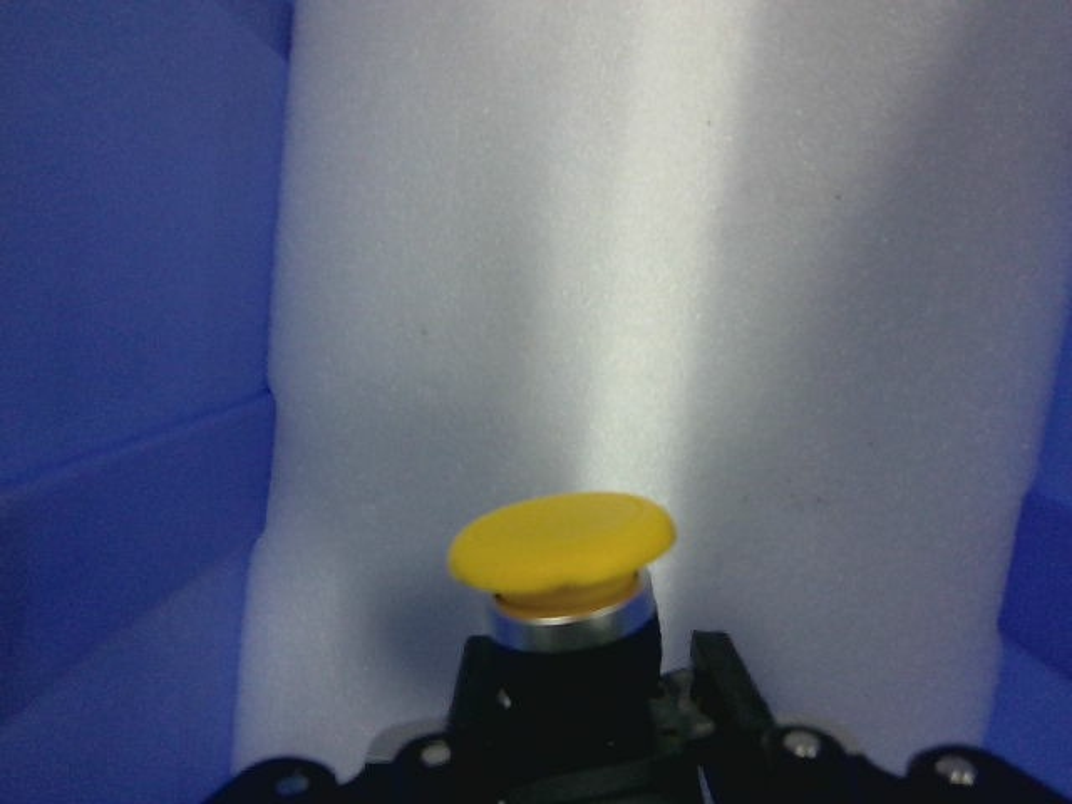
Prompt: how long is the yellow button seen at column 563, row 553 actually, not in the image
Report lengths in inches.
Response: About 1.7 in.

